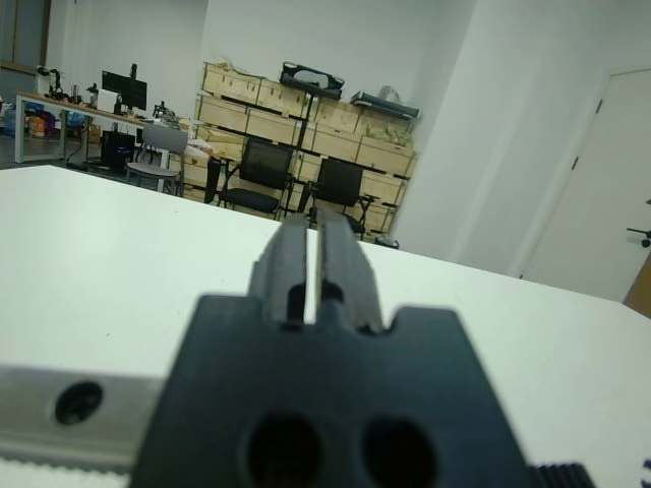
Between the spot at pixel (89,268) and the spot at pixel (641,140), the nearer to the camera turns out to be the spot at pixel (89,268).
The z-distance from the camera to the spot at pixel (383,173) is 8.8 feet.
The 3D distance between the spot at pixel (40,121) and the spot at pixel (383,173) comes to 12.1 feet.
